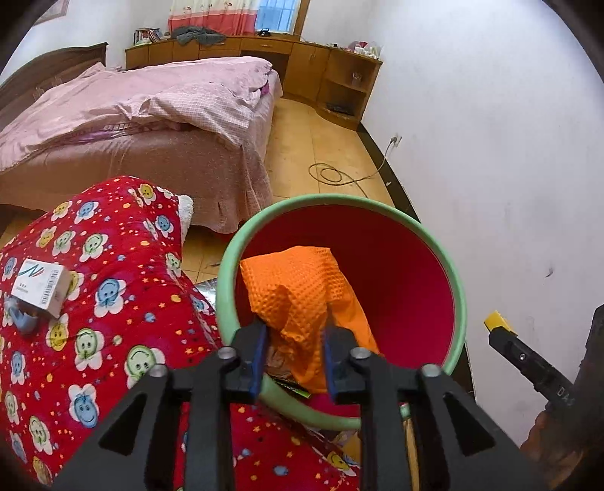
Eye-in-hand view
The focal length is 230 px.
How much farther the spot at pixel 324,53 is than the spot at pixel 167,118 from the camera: 53.1 in.
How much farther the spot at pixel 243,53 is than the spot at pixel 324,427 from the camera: 72.8 in.
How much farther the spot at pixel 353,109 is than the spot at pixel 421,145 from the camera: 40.3 in.
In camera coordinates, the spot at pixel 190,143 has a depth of 22.1 in.
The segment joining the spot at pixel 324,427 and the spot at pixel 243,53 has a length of 123.9 in.
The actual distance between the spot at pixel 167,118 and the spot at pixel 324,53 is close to 91.5 in.
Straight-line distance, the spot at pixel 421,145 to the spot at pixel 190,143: 46.4 in.
